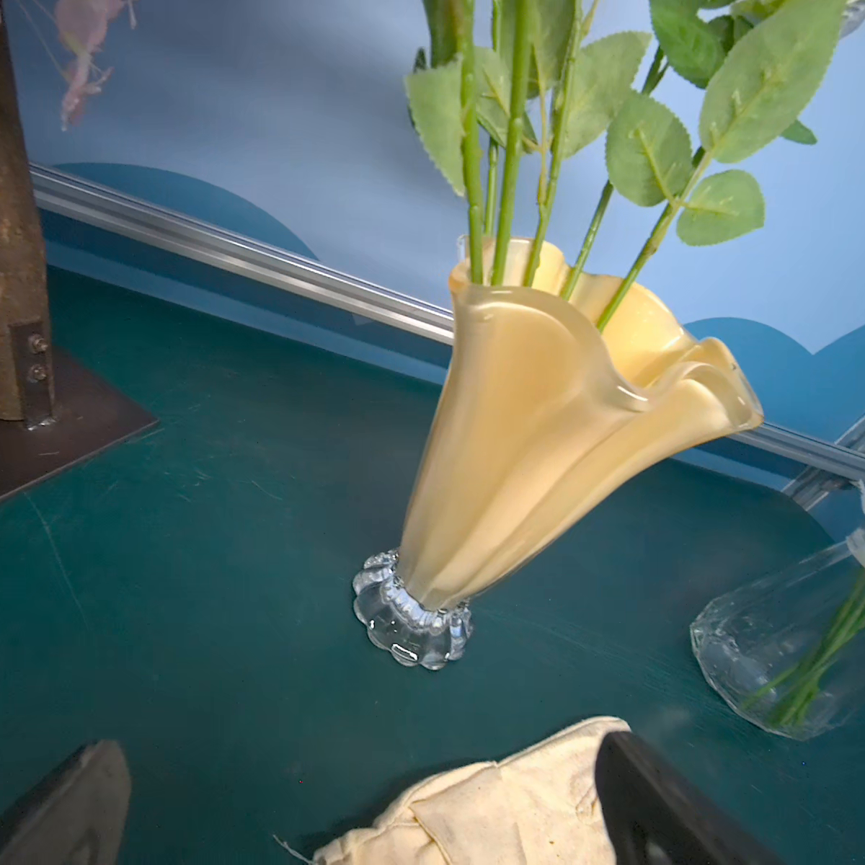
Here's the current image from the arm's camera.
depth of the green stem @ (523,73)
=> 19.9cm
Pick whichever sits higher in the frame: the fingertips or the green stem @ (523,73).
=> The green stem @ (523,73)
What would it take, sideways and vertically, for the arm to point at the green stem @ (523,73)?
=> Right by 6.6cm, up by 13.2cm
